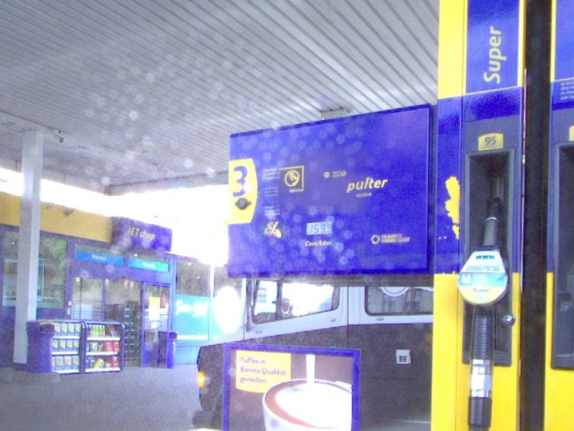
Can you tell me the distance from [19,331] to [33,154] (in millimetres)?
3275

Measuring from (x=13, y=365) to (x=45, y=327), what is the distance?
4.16ft

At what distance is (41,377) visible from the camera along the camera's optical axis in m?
11.2

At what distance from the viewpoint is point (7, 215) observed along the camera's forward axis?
12434 millimetres

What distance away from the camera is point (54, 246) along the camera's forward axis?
15915mm

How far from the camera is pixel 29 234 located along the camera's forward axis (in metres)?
12.0

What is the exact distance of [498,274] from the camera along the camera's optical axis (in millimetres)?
1190

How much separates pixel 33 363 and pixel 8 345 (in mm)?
1262

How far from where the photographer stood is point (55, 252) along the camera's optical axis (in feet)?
56.7

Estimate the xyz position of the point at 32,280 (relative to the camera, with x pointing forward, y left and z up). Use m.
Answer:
(11.94, 4.85, -1.16)

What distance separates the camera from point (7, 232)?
12583 mm

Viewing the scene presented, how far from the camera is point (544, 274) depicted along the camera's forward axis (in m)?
1.17

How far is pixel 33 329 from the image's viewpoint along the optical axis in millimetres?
11504

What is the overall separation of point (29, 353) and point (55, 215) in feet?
10.2

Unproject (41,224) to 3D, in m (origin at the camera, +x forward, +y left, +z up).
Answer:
(12.27, 4.76, -0.17)

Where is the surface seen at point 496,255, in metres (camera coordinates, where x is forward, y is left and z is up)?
(1.14, -0.34, -0.07)
